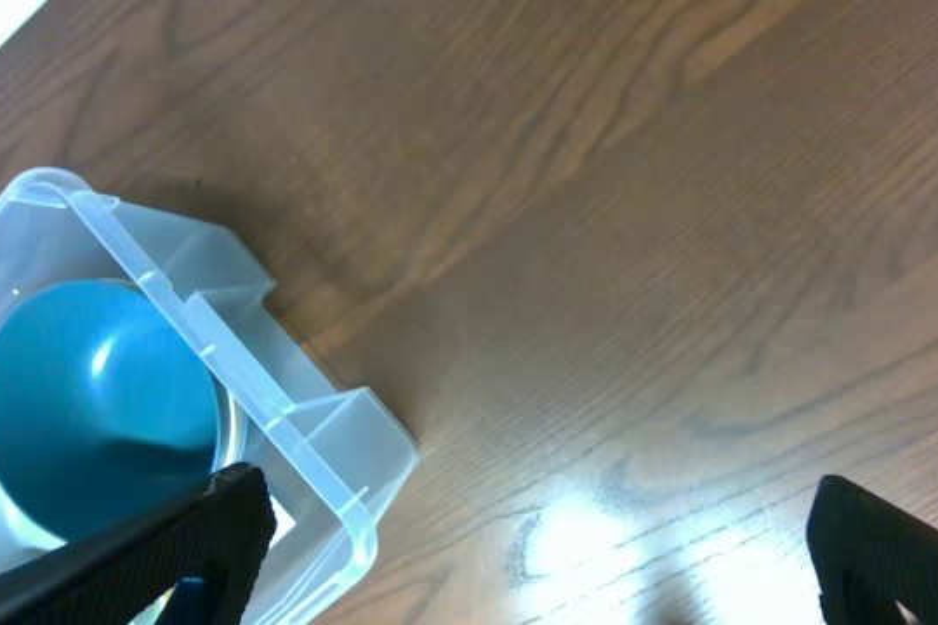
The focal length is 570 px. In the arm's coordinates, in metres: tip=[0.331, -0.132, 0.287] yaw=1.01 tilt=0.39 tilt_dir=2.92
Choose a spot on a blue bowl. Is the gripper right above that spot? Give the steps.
Blue bowl: at (98, 391)
Spot straight below the gripper: (592, 337)
Offset right in the image ≈ -0.355 m
Offset up in the image ≈ -0.044 m
Image right, in the arm's axes = (cos(yaw), sin(yaw)) = (cos(1.01), sin(1.01)) = (0.532, 0.847)
Image up, in the arm's axes = (-sin(yaw), cos(yaw)) = (-0.847, 0.532)
Move = offset right × image right + offset up × image up = -0.355 × (0.532, 0.847) + (-0.044) × (-0.847, 0.532) = (-0.152, -0.324) m
New position = tip + move = (0.331, -0.132) + (-0.152, -0.324) = (0.179, -0.456) m
Distance to move = √((-0.152)² + (-0.324)²) = 0.358 m
Lined up (within 0.02 m)? 0.358 ≥ 0.02, so no
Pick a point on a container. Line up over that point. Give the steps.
Container: at (63, 233)
Spot straight below the gripper: (592, 337)
Offset right in the image ≈ -0.305 m
Offset up in the image ≈ 0.065 m
Image right, in the arm's axes = (cos(yaw), sin(yaw)) = (cos(1.01), sin(1.01)) = (0.532, 0.847)
Image up, in the arm's axes = (-sin(yaw), cos(yaw)) = (-0.847, 0.532)
Move = offset right × image right + offset up × image up = -0.305 × (0.532, 0.847) + 0.065 × (-0.847, 0.532) = (-0.217, -0.224) m
New position = tip + move = (0.331, -0.132) + (-0.217, -0.224) = (0.114, -0.356) m
Distance to move = √((-0.217)² + (-0.224)²) = 0.312 m
Lined up before the move (within 0.02 m)? 0.312 ≥ 0.02, so no
